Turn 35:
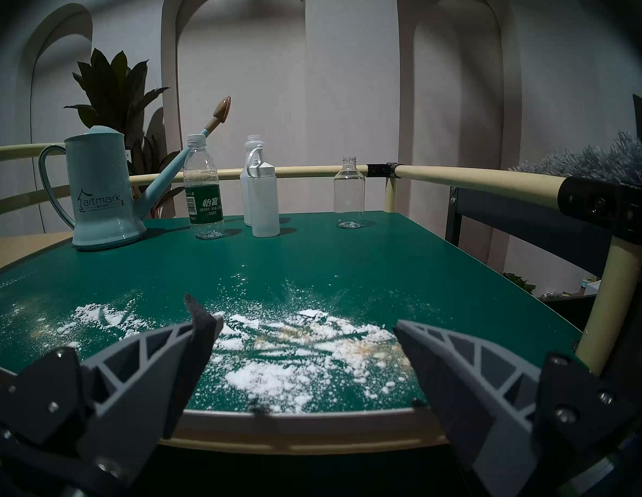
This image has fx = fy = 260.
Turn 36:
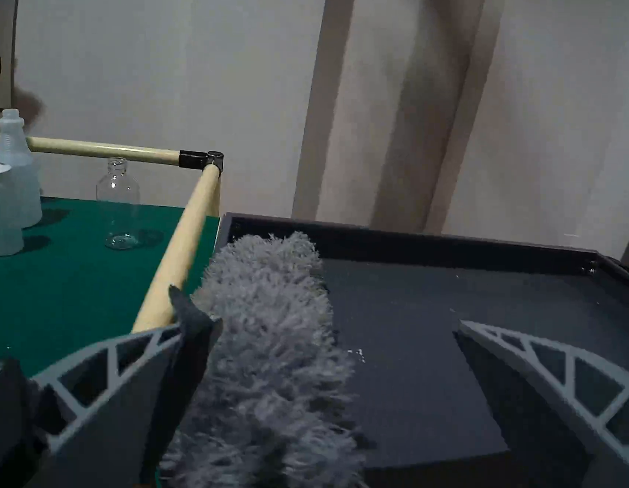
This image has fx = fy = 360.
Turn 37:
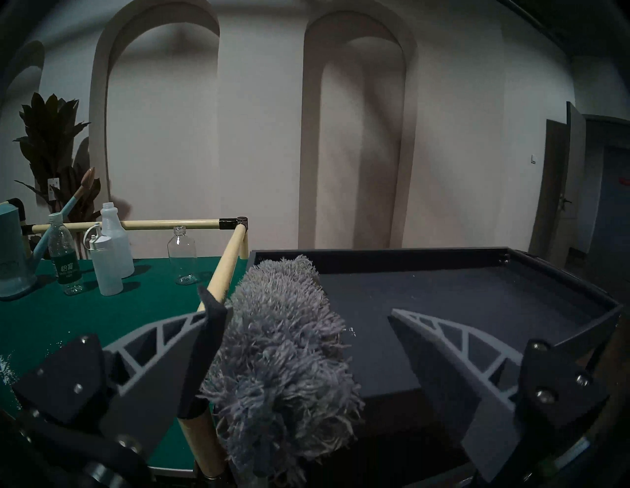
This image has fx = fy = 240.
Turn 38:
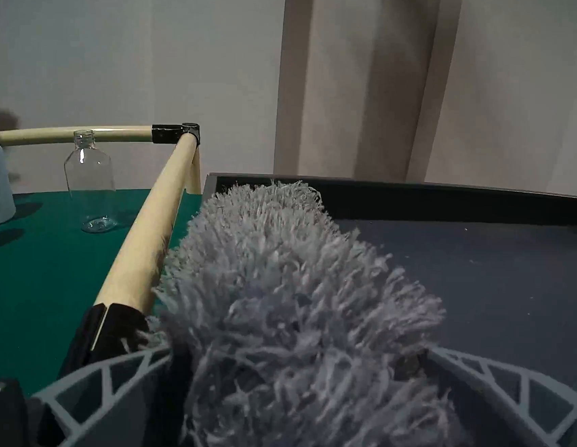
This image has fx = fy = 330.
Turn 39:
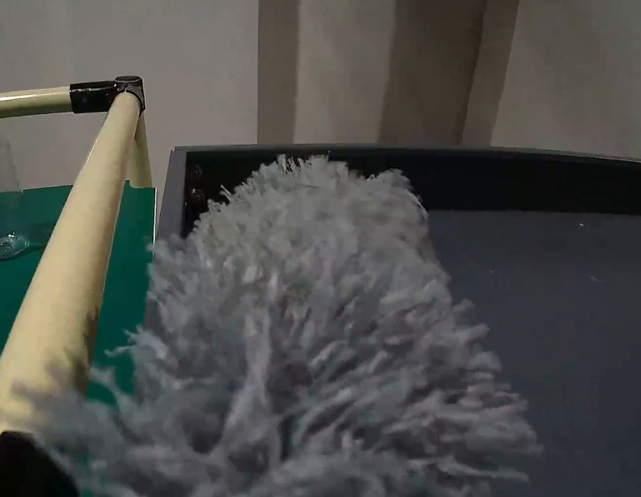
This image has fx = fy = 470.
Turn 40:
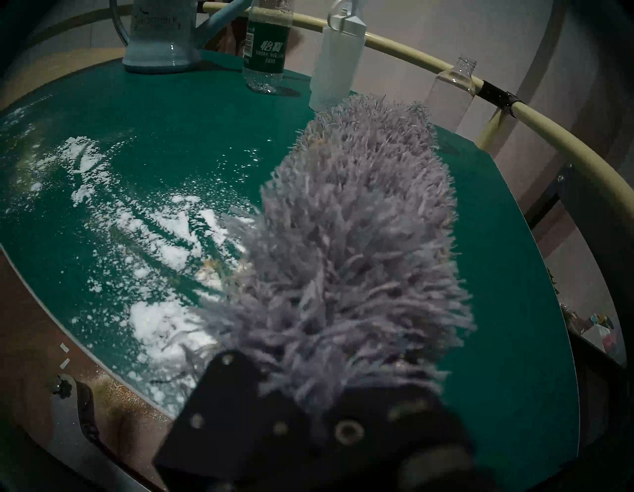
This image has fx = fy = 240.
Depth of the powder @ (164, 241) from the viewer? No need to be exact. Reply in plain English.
The powder @ (164, 241) sits about 13 centimetres away.
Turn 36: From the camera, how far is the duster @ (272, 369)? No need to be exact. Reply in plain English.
I'd say 19 centimetres.
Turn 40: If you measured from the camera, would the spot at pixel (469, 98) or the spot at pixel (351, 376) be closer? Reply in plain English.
It looks like the spot at pixel (351, 376) is nearer.
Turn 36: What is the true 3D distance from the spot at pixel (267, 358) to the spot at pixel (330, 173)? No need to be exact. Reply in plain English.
That's roughly 166 centimetres.
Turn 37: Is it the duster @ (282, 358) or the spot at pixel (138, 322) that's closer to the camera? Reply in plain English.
The duster @ (282, 358) sits closer.
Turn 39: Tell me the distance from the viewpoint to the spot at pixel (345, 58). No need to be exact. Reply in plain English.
Estimated at 161 centimetres.
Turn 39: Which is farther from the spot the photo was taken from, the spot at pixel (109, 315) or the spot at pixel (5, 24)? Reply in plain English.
It would be the spot at pixel (5, 24).
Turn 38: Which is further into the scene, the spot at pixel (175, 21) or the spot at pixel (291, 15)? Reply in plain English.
It would be the spot at pixel (291, 15).
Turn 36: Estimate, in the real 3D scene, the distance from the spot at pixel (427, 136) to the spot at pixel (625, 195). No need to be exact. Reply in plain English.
Straight line: 173 centimetres.
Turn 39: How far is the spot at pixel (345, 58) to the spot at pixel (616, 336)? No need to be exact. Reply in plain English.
Close to 147 centimetres.
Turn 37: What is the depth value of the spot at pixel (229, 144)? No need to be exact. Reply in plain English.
137 centimetres or so.
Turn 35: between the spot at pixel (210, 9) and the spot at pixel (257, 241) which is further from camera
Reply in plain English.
My answer is the spot at pixel (210, 9).
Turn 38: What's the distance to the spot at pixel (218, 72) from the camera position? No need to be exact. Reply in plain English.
The depth is 132 centimetres.
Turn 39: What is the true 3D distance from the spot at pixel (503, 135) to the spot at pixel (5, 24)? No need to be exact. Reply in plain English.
Somewhere around 159 centimetres.
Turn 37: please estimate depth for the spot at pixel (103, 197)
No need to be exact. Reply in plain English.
140 centimetres.
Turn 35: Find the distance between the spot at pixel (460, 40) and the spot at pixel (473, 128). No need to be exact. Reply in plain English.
Around 58 centimetres, point to point.
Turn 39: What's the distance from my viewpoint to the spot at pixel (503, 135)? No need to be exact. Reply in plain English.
The camera is 166 centimetres from the spot at pixel (503, 135).
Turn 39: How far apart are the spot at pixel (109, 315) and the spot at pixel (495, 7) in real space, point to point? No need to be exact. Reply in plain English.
That's roughly 168 centimetres.
